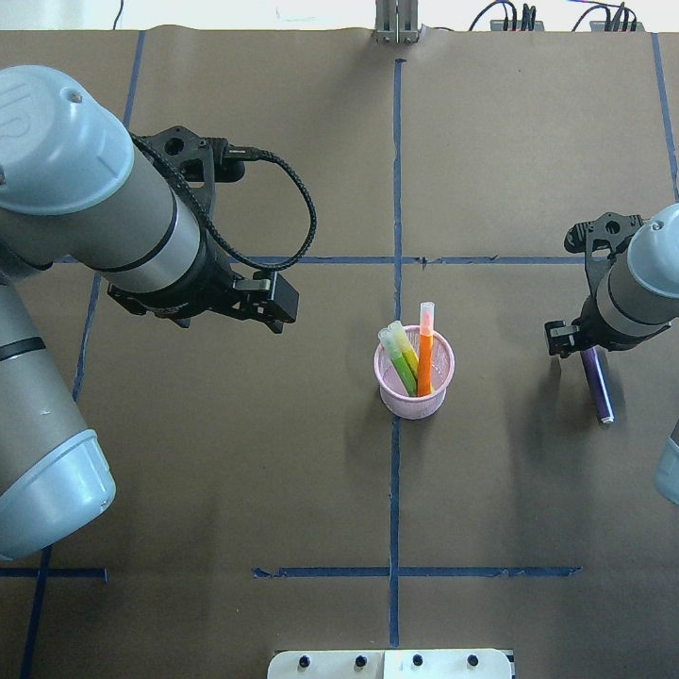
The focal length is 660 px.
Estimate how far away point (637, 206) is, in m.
0.931
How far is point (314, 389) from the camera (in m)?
0.832
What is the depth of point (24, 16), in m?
1.178
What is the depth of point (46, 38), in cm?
102.9
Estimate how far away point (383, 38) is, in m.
1.020
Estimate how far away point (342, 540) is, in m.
0.766
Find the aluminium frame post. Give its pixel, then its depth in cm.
(396, 21), 99.2 cm
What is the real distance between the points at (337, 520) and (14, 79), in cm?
57.5
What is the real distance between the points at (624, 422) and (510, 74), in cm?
55.8
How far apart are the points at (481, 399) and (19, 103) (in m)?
0.605
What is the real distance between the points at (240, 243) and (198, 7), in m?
0.573
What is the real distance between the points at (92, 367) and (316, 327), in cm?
28.6
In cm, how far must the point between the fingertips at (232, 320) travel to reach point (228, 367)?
22.5
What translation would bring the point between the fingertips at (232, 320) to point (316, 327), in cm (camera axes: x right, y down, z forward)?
4.8, 0.3, 22.5
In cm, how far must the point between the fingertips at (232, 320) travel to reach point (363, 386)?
23.8
